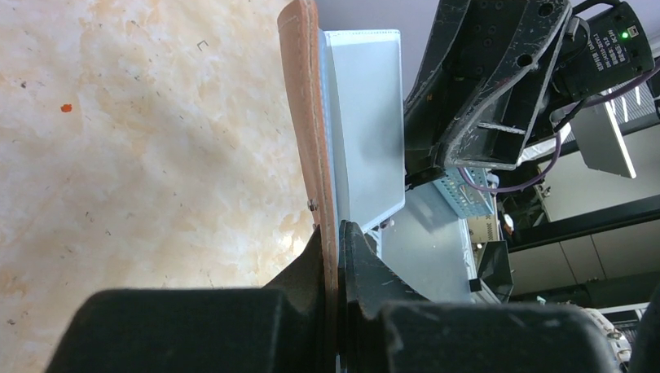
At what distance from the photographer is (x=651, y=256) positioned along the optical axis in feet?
11.533

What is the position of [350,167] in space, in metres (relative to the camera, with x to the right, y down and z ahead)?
(0.009, -0.009, 0.158)

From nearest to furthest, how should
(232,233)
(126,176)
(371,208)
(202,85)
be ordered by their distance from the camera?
(371,208)
(126,176)
(232,233)
(202,85)

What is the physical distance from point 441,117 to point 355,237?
13.9 cm

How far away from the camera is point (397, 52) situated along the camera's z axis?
0.170 m

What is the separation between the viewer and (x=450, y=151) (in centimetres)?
17.4

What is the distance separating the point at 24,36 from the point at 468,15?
0.274 meters

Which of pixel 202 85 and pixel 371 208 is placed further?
pixel 202 85

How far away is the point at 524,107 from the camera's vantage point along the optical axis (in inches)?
8.36

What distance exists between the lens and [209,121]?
0.312 metres

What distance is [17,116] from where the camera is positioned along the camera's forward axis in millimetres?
196

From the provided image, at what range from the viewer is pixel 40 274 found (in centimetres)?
18.1

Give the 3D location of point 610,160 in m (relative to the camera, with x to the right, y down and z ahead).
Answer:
(0.732, -0.069, 0.888)

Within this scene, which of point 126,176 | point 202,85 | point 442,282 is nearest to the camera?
point 126,176

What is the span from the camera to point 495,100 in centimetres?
20.4

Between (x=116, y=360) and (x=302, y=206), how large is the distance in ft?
1.164

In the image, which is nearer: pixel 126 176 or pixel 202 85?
pixel 126 176

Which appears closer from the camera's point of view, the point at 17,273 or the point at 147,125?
the point at 17,273

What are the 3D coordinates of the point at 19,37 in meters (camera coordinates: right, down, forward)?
(-0.182, -0.088, 0.210)

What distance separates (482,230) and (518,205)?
2685 mm

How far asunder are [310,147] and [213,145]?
0.227 meters

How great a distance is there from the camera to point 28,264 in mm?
178
